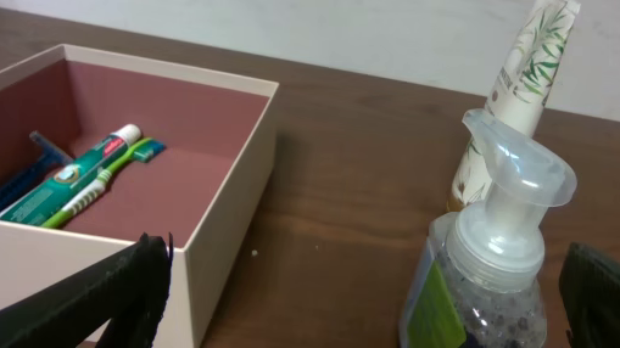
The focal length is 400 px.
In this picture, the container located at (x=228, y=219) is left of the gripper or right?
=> Left.
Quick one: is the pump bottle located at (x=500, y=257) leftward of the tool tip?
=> No.
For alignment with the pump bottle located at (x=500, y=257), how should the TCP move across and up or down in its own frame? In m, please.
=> 0.054 metres right / 0.043 metres down.
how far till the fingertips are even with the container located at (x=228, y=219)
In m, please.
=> Approx. 0.124 metres.
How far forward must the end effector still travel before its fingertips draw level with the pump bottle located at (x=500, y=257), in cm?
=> Approx. 5.1 centimetres.
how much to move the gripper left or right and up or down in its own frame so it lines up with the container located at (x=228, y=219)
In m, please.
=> 0.084 metres left / 0.081 metres down.
